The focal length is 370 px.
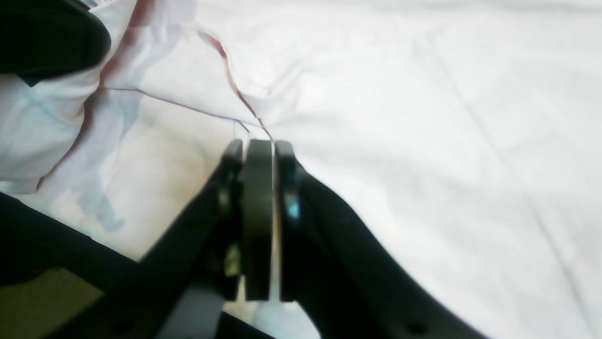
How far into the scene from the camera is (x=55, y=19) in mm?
161

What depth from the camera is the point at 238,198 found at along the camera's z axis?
3.77 inches

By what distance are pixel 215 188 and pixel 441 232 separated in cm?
14.0

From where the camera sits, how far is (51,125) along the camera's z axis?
0.679ft

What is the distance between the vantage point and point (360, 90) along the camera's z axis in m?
0.207

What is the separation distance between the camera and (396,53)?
0.671 ft

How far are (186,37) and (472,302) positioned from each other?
0.726 ft

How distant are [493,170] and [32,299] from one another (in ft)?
4.280

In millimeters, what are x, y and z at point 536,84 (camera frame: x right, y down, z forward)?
(112, -40, 191)

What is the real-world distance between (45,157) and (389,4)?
8.88 inches

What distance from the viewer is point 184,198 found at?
22.9 centimetres

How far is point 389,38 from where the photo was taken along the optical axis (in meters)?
0.206

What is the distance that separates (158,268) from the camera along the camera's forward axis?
0.068 metres

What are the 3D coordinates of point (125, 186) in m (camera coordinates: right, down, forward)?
(-0.120, 0.012, 0.241)

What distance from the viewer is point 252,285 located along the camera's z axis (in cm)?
9.4

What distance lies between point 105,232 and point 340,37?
0.198m

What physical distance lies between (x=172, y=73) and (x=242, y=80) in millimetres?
49

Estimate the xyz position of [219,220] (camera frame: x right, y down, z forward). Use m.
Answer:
(-0.019, 0.012, 0.086)
